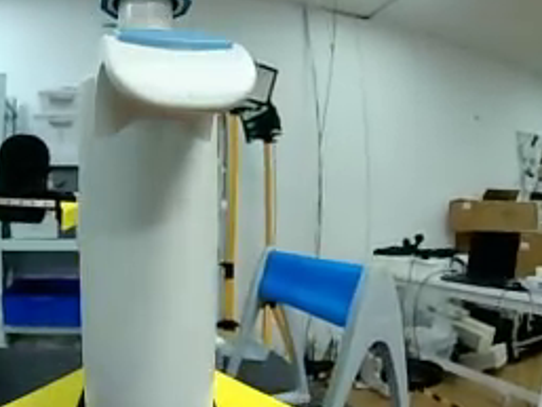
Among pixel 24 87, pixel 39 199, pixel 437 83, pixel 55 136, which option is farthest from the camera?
pixel 437 83

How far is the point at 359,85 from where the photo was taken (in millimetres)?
3285

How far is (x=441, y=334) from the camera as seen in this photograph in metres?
2.911

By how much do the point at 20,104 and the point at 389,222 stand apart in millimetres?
2700

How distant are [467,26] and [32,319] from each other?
389.9 cm

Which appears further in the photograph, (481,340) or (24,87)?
(481,340)

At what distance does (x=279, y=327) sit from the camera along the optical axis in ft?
8.285

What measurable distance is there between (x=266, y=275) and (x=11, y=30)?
2619mm

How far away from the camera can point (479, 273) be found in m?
2.236

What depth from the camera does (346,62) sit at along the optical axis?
10.687ft

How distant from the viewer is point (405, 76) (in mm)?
3473

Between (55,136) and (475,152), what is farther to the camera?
(475,152)

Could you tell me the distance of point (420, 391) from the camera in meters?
2.580

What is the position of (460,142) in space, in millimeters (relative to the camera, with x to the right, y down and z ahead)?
(1711, -527, 3677)

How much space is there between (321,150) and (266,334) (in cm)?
133.1

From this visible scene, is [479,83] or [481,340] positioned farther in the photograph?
[479,83]

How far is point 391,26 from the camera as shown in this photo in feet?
11.358

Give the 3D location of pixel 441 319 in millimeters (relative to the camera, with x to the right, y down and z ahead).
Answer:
(1328, 834, 3117)

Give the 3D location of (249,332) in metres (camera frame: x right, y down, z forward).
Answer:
(-0.028, 0.201, 0.682)

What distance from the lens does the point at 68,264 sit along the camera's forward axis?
8.077 ft

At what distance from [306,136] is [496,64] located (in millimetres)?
2505

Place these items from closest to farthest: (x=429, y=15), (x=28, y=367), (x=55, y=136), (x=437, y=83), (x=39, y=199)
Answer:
(x=39, y=199)
(x=28, y=367)
(x=55, y=136)
(x=429, y=15)
(x=437, y=83)

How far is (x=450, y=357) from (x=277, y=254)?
274.3 cm
